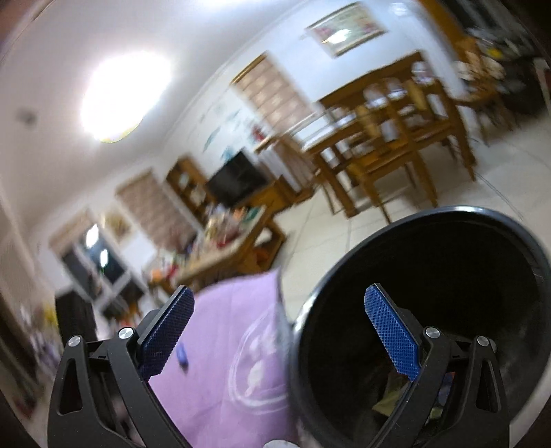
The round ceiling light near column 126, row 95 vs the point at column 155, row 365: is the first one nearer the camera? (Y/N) N.
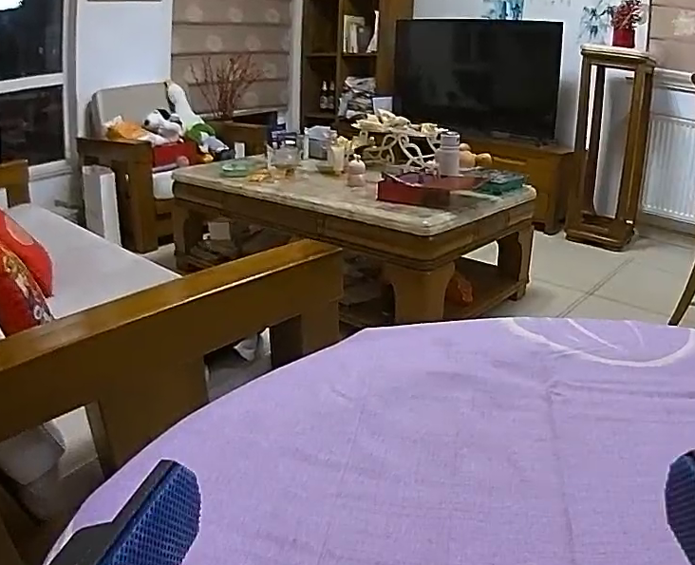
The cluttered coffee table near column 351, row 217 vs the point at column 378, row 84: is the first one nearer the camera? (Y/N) Y.
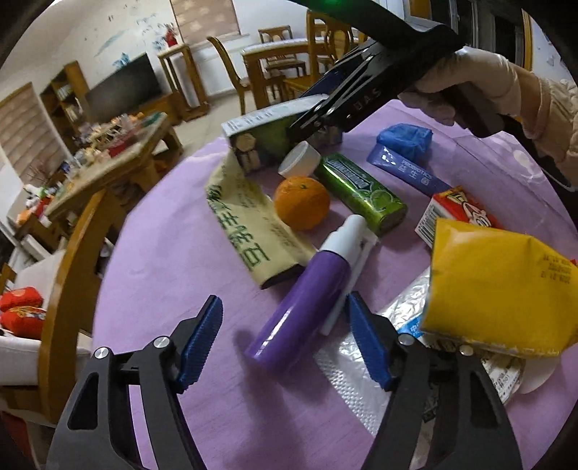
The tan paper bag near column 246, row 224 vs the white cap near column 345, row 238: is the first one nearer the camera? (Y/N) N.
